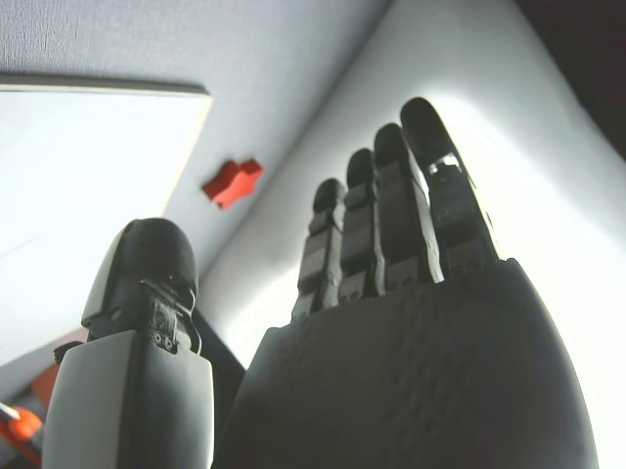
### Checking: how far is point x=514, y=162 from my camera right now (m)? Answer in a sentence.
From the lens, point x=514, y=162 is about 0.321 m away.

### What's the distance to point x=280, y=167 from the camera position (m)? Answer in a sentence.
From the viewpoint of this photo, point x=280, y=167 is 0.392 m away.

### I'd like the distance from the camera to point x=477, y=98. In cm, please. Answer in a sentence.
The z-distance from the camera to point x=477, y=98 is 31.1 cm.

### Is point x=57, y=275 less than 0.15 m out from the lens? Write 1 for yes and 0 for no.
0

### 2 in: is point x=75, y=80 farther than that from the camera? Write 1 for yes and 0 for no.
1

